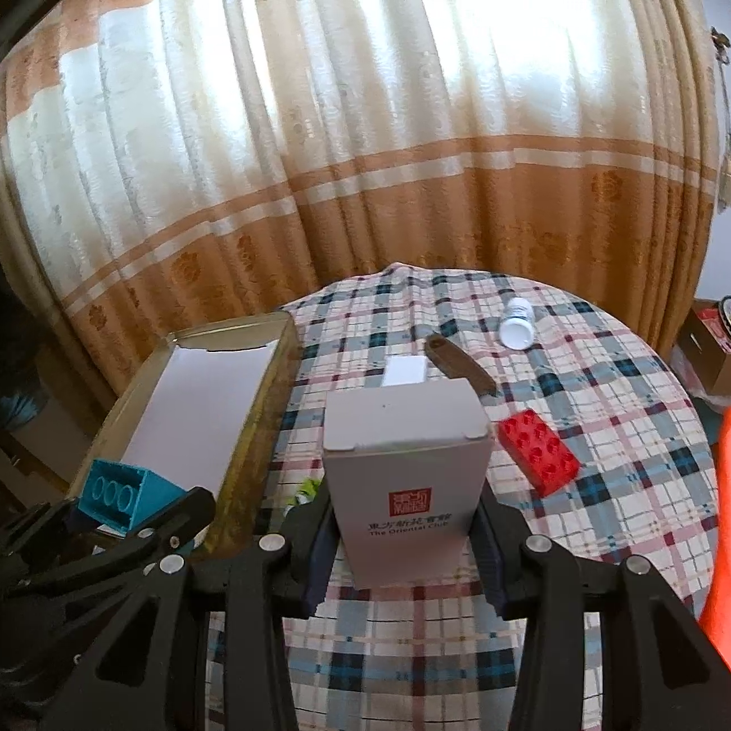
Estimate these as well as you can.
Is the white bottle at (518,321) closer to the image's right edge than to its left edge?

yes

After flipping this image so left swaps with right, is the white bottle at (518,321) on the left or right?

left

